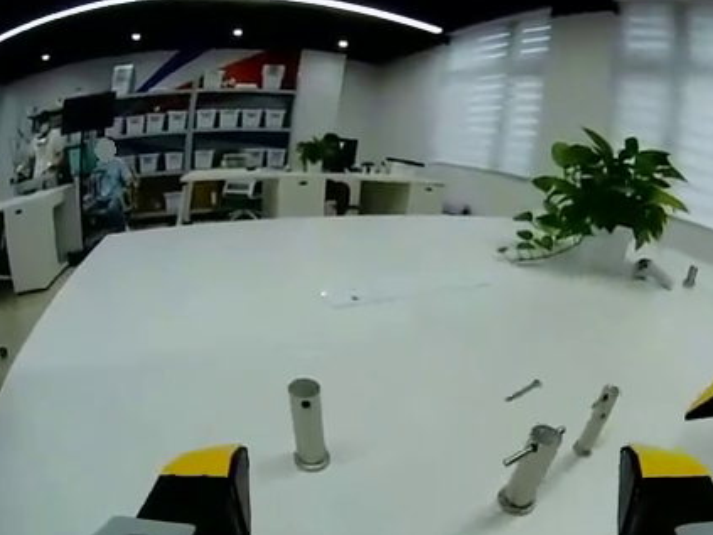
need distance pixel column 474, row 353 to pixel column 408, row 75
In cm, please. around 508.5 centimeters
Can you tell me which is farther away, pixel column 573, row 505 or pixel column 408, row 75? pixel column 408, row 75
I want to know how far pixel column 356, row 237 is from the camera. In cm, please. around 84.5 centimeters
